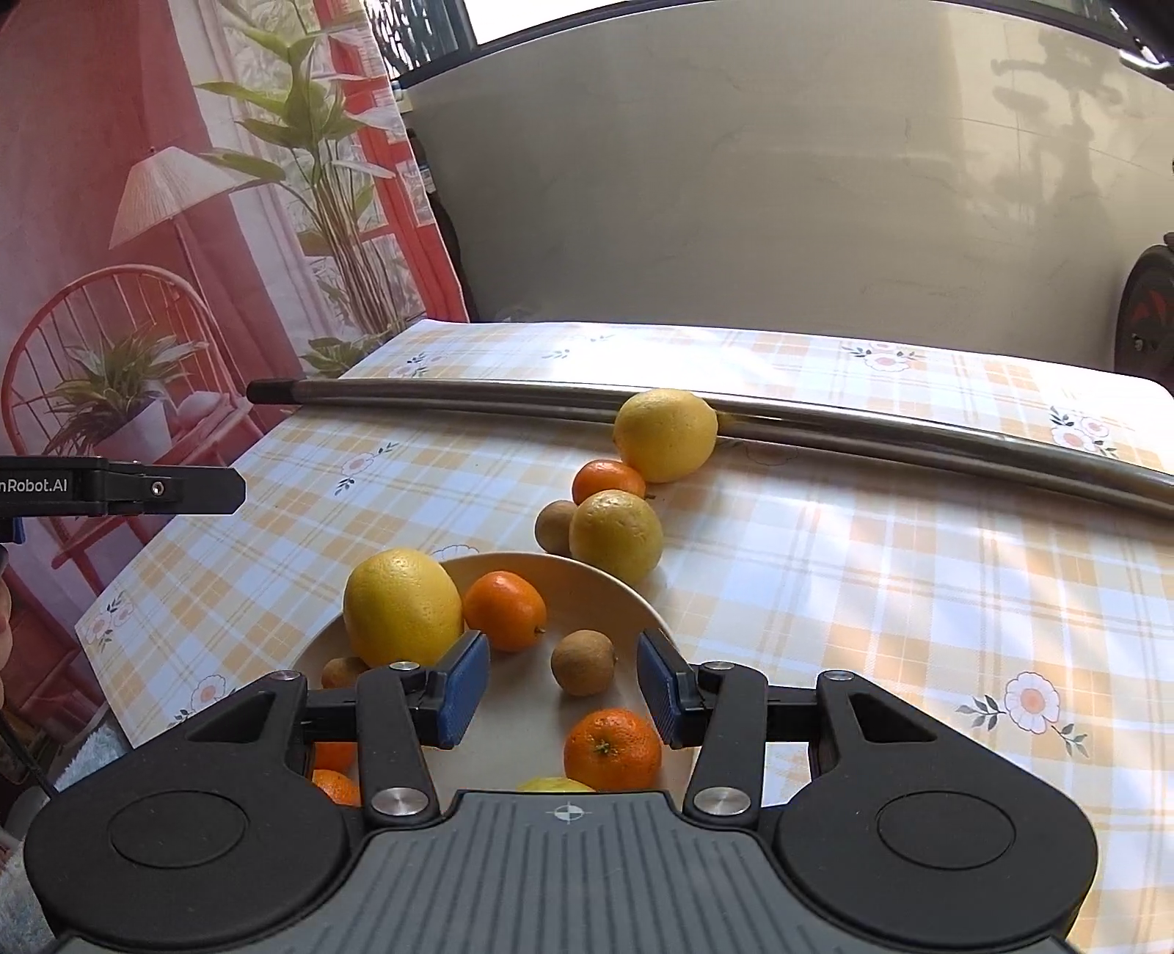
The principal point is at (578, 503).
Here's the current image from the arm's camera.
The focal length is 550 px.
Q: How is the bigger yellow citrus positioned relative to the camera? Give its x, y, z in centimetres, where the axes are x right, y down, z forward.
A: [5.6, -4.3, 29.8]
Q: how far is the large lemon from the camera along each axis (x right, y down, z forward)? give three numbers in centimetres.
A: [-6.9, 4.1, 22.7]
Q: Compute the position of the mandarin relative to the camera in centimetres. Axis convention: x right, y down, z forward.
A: [-2.6, 4.4, 23.9]
